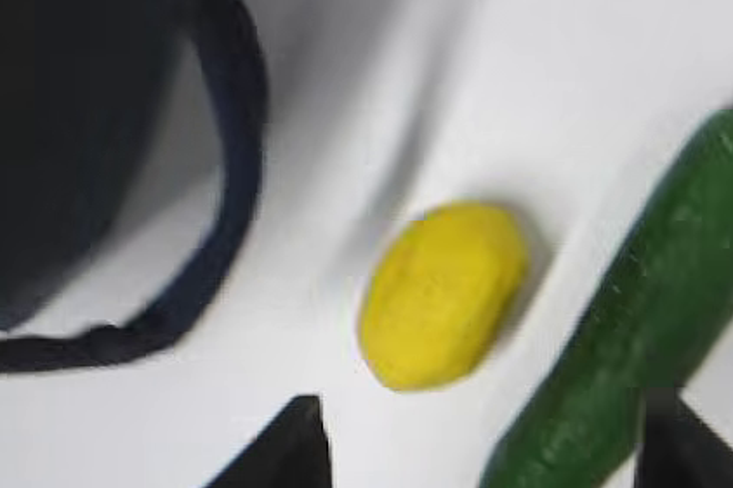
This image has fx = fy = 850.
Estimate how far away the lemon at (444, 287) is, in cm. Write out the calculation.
True size ~ 6.8 cm
Edge pixels: (389, 386), (492, 203)
Apparent size = sqrt((492 - 389)**2 + (386 - 203)**2) = 210 px
Depth = focal length * true size / apparent size = 850 * 6.8 / 210 = 27.5 cm
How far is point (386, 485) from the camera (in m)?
0.32
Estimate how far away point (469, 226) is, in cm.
26.6
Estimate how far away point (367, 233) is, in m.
0.31
